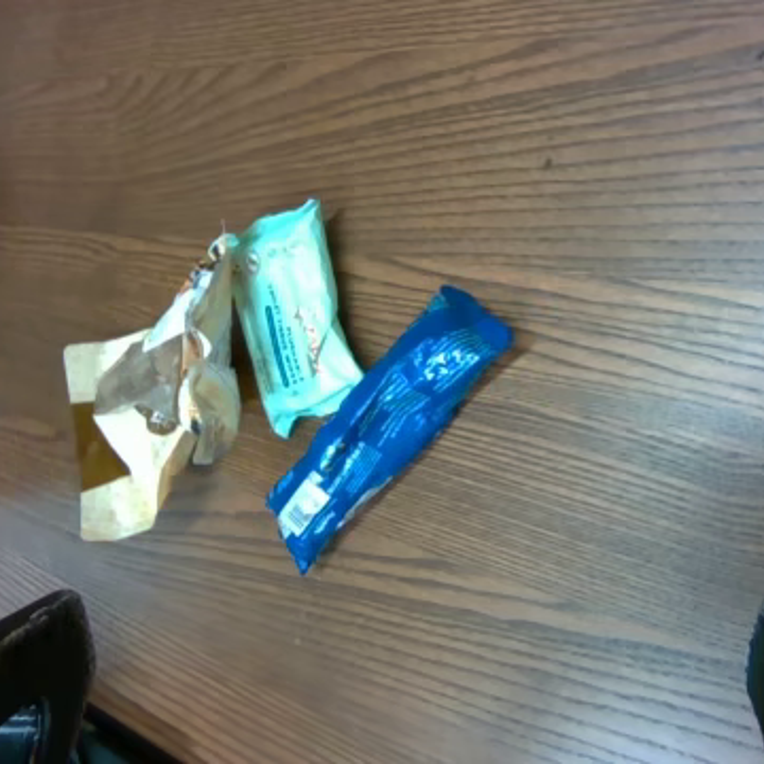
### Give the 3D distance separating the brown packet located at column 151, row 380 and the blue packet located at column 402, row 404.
15.9 centimeters

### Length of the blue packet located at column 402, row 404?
17.3 centimeters

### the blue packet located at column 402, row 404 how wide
4.7 centimeters

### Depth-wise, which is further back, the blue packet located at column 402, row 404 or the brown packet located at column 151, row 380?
the brown packet

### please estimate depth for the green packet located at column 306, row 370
40.2 centimeters

